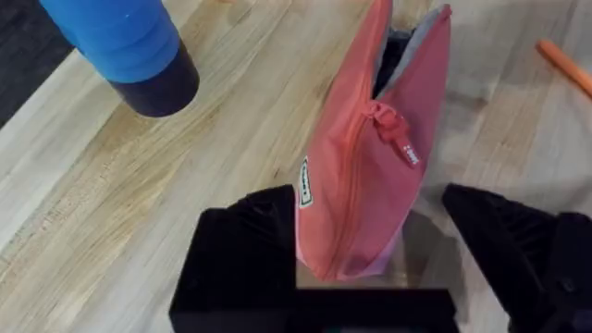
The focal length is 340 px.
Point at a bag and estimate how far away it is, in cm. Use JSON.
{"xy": [363, 170], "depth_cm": 19.5}
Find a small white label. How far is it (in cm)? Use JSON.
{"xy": [302, 181], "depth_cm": 21.6}
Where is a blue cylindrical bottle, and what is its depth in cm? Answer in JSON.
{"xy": [122, 32], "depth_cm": 23.2}
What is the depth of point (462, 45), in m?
0.34
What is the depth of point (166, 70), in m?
0.28
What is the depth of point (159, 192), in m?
0.30
